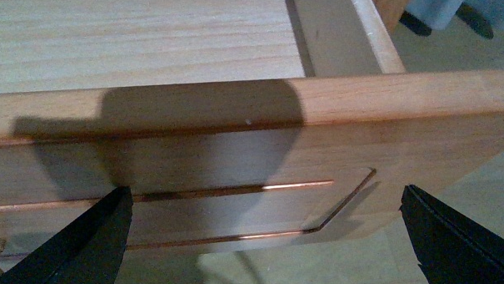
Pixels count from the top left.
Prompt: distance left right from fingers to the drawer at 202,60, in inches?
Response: left by 1.3 inches

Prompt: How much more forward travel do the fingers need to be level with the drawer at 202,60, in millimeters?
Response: roughly 141 millimeters

